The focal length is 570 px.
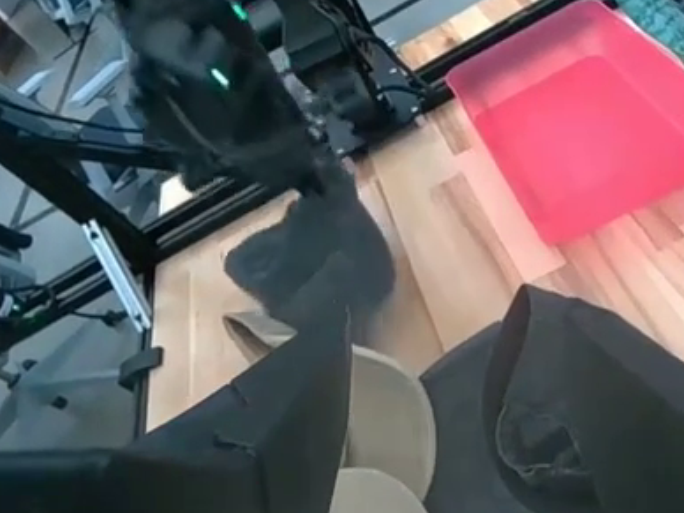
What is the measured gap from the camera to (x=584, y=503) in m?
0.349

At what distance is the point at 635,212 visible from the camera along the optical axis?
1.624ft

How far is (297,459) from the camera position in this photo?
71 millimetres

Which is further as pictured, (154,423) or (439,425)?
(154,423)

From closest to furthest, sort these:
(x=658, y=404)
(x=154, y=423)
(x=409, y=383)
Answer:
(x=658, y=404)
(x=409, y=383)
(x=154, y=423)

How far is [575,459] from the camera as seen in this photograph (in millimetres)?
376

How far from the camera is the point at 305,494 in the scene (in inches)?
3.00

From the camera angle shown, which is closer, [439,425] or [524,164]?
[439,425]

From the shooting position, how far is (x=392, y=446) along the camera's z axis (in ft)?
1.517

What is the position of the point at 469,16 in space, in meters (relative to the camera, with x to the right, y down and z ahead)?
(0.186, -0.348, 0.804)

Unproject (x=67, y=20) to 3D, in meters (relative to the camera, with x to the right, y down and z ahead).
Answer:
(-1.729, -1.508, 3.793)

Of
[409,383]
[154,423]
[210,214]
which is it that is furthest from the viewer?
[210,214]

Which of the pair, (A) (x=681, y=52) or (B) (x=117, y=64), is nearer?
(A) (x=681, y=52)

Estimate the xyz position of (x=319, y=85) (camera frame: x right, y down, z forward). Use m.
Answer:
(-0.024, -0.201, 0.673)

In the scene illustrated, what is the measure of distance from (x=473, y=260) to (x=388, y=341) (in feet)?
0.377

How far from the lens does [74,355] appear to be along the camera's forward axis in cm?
217.0

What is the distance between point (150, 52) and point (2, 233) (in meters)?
1.911

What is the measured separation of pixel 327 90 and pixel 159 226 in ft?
1.091

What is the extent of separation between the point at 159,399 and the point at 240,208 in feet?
0.873

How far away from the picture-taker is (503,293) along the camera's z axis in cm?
51.8

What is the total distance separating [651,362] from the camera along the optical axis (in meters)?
0.078

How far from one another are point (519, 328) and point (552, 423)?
0.073 meters

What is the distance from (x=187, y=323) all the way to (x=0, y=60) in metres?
4.661
